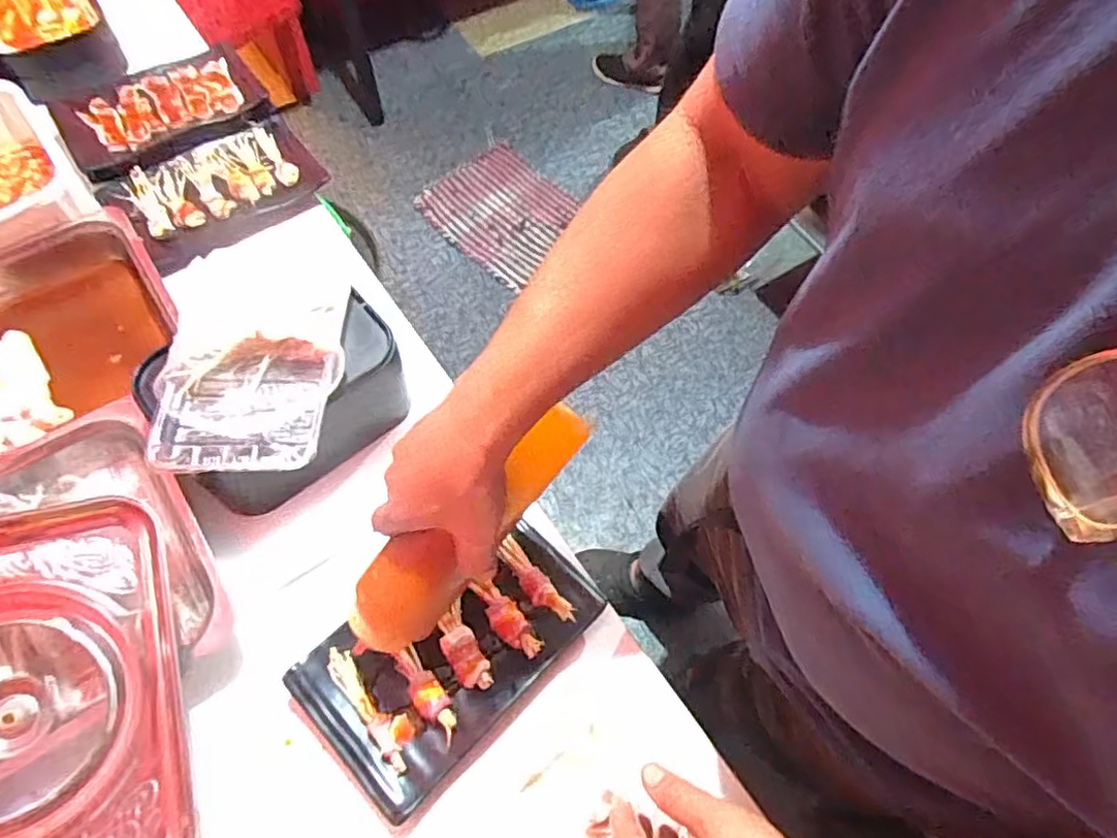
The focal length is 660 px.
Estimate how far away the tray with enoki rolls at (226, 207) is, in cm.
82.2
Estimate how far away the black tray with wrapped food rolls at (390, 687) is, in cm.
57.3
